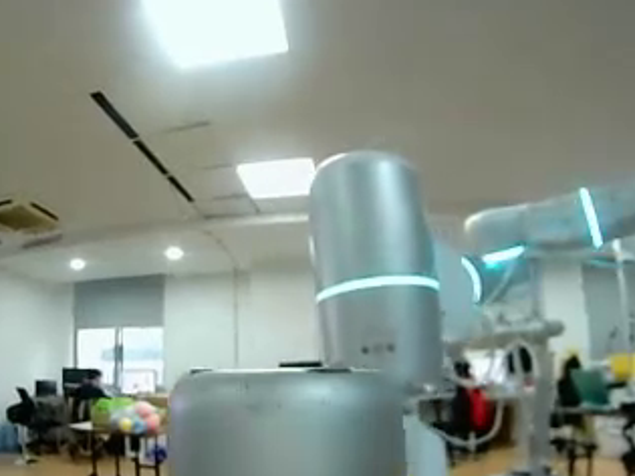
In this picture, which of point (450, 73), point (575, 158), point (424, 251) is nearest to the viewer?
point (424, 251)

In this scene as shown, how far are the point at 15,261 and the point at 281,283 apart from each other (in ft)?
11.03

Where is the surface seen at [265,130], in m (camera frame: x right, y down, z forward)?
(-0.351, -0.755, 2.884)

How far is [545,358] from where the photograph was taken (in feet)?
6.66

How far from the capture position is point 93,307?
5055mm

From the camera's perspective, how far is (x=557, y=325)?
1.89m

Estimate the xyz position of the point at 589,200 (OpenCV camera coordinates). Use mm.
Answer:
(487, -88, 658)

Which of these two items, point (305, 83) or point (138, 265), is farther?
point (138, 265)

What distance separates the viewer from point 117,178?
10.526ft

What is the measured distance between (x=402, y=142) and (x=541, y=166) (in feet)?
4.34

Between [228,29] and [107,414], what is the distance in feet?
6.77

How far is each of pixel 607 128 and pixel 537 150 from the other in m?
0.64

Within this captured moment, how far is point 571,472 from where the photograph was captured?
6.369 ft

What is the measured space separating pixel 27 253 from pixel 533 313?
5.02 meters

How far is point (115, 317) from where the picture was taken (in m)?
4.99

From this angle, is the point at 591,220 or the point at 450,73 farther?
the point at 450,73

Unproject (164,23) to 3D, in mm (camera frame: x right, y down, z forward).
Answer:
(-690, -1047, 1751)

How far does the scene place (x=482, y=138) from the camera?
3007 millimetres

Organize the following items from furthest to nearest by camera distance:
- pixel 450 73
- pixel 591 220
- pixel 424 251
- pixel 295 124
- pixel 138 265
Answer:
pixel 138 265 → pixel 295 124 → pixel 450 73 → pixel 591 220 → pixel 424 251

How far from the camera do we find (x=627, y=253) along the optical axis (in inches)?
166.45

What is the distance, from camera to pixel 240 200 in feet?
12.84

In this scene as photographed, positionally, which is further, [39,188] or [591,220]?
[39,188]

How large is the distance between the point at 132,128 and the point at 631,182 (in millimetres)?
2767
